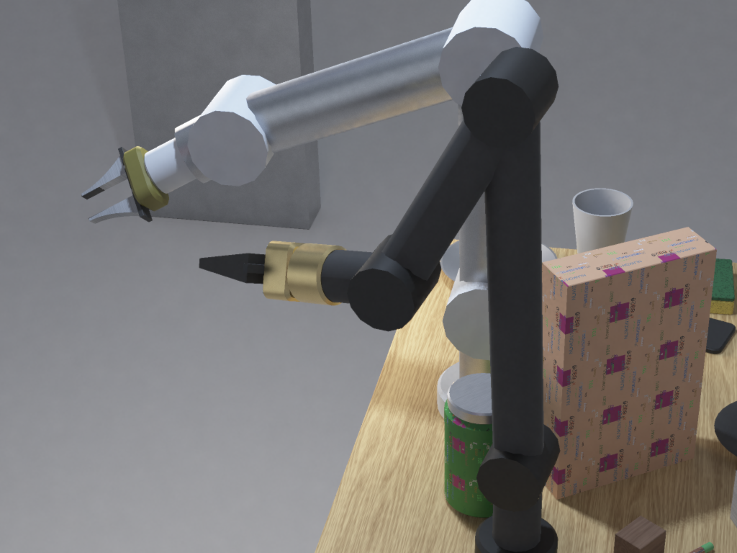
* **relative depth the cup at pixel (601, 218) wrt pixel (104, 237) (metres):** -2.05
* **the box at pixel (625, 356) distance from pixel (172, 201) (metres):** 2.70
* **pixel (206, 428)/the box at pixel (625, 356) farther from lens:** pixel (206, 428)
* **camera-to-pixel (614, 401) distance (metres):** 1.61
